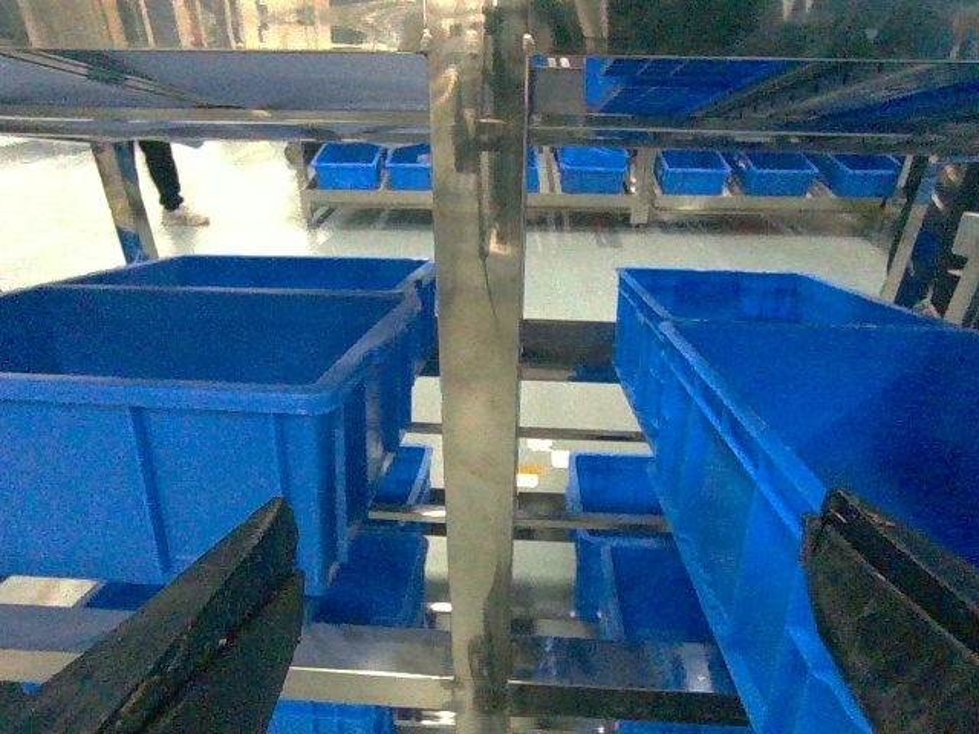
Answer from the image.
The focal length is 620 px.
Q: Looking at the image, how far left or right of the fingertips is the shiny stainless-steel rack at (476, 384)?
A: 21 mm to the left
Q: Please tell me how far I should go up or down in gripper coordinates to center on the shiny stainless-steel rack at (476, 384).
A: 83 mm down
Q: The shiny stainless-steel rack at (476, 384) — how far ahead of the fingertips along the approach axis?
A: 181 mm
